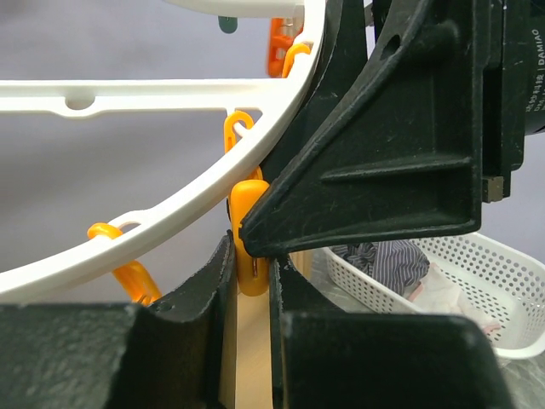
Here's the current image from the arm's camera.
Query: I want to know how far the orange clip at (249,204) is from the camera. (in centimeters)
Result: 12.3 cm.
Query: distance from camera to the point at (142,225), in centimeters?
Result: 11.5 cm.
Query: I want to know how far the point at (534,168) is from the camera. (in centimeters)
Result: 53.0 cm.
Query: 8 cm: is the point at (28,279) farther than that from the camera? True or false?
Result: True.
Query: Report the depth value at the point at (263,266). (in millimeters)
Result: 129 mm.
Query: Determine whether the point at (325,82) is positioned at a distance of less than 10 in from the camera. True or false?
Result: True.
